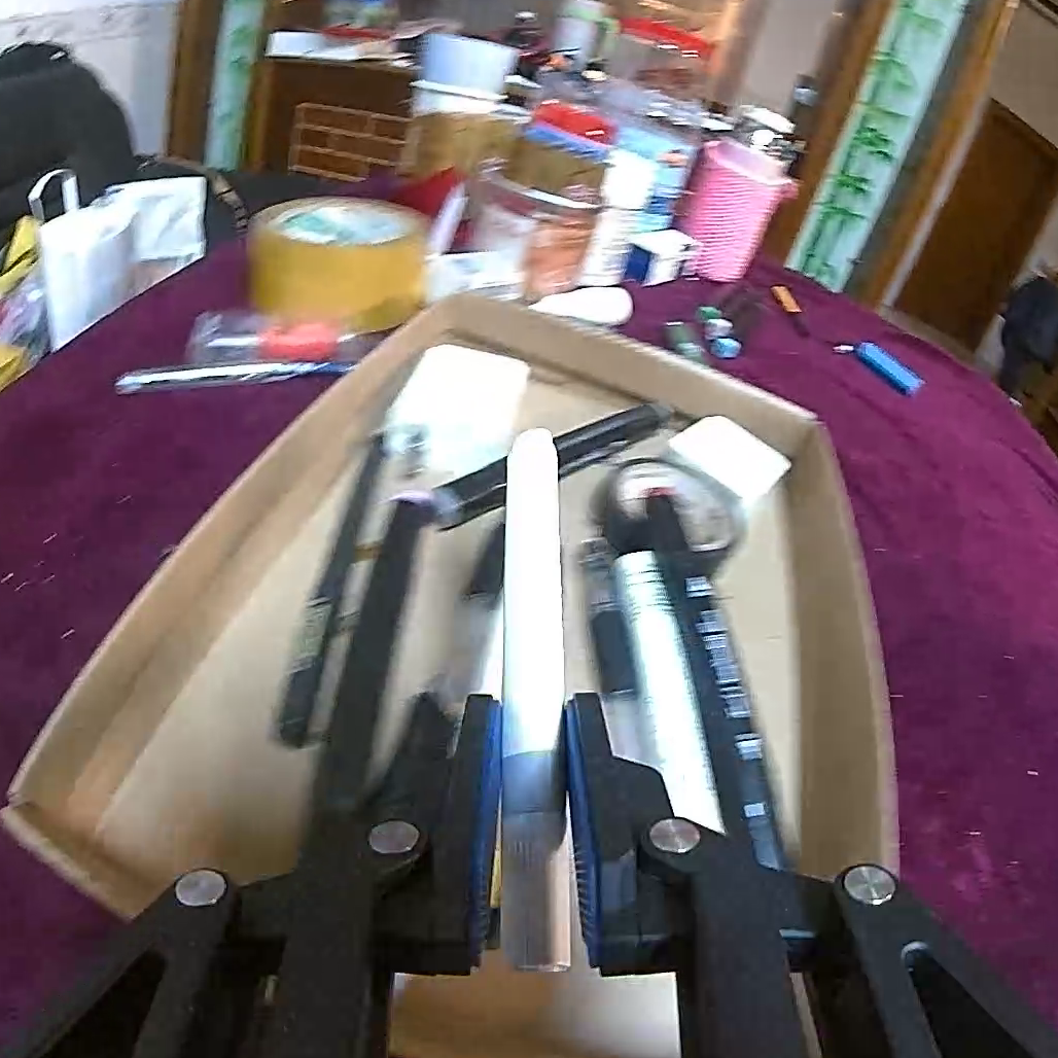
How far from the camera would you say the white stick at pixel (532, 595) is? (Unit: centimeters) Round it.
About 13 centimeters

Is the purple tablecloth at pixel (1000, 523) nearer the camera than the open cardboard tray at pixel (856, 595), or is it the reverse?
The open cardboard tray

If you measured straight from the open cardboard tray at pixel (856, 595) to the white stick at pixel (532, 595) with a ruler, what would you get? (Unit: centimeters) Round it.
About 14 centimeters

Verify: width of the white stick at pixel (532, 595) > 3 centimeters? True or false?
False

